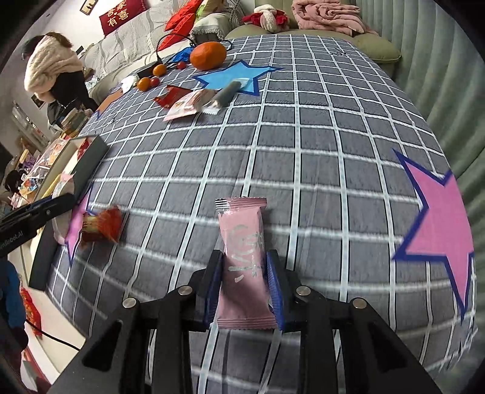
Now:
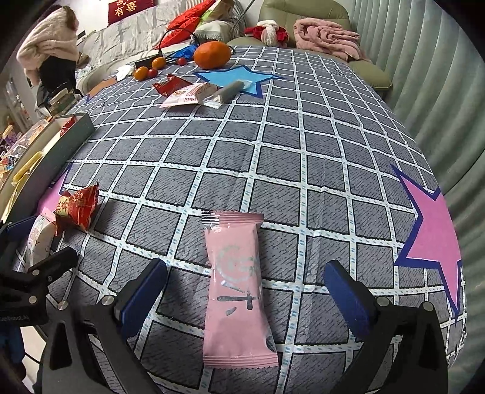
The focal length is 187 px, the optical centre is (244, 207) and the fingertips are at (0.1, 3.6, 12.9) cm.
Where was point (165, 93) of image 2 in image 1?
[167, 105]
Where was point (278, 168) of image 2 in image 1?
[272, 171]
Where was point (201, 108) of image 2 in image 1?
[201, 115]
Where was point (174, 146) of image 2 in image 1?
[179, 160]
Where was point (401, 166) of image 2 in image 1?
[406, 150]
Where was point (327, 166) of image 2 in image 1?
[322, 162]
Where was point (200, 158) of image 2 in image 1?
[202, 169]
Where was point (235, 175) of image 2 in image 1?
[232, 183]
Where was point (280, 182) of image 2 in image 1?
[273, 185]
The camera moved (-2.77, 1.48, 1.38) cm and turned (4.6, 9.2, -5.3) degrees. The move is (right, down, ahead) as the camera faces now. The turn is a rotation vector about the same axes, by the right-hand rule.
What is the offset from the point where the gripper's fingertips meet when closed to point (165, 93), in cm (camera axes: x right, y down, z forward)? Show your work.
Match in image 1: (167, 105)
Lens distortion: too large to triangulate
Estimated depth ≈ 21.4 cm
Right of the camera ≈ -11.3 cm
Down from the camera ≈ -16.3 cm
From the fingertips = (right, down, depth) − fingertips = (-11.3, -16.3, 21.4) − (0.1, 3.6, 12.9) = (-11.4, -19.9, 8.5) cm
Would the fingertips close on that exact spot? no
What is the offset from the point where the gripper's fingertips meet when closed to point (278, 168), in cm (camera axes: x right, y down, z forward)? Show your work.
Match in image 1: (272, 171)
Lens distortion: small
With the camera's turn undone = (272, 171) rotated by (-4.6, -9.2, 5.3) degrees = (244, 188)
Parallax in x = 244 − 278 = -34 px
Pixels from centre = 244 − 244 = 0 px
Depth = (focal length × move right − pixels from centre × move ahead) / parallax = (187 × (-2.77) − 0 × 1.38) / (-34) = (-517.99 − 0) / (-34) = -517.99 / (-34) = 15.2 cm
Right of the camera = (x − centre x) × depth / focal length = (278 − 244) × 15.2 / 187 = 2.8 cm
Down from the camera = (y − centre y) × depth / focal length = (168 − 207) × 15.2 / 187 = -3.2 cm
From the fingertips = (right, down, depth) − fingertips = (2.8, -3.2, 15.2) − (0.1, 3.6, 12.9) = (2.7, -6.8, 2.3) cm
Would the fingertips close on that exact spot? no
